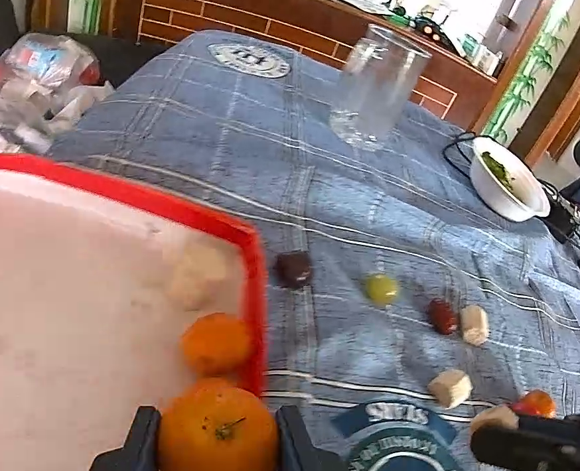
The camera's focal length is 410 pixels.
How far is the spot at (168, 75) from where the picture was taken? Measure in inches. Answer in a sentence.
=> The photo places the spot at (168, 75) at a depth of 18.5in.
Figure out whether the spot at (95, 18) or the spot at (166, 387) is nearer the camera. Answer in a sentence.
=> Comparing the spot at (166, 387) with the spot at (95, 18), the nearer to the camera is the spot at (166, 387).
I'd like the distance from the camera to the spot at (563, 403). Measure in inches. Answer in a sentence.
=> The distance from the camera to the spot at (563, 403) is 12.9in.
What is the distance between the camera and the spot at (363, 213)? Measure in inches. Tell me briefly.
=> The spot at (363, 213) lies at roughly 15.5in from the camera.
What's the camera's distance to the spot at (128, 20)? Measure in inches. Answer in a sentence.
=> The estimated depth of the spot at (128, 20) from the camera is 43.7in.
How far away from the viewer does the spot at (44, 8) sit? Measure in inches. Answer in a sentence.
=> Relative to the camera, the spot at (44, 8) sits at a depth of 42.5in.
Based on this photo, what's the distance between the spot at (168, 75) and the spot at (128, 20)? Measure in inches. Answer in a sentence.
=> The straight-line distance between the spot at (168, 75) and the spot at (128, 20) is 34.6in.
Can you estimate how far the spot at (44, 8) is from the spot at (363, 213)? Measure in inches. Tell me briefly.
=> Straight-line distance, the spot at (363, 213) to the spot at (44, 8): 53.9in.
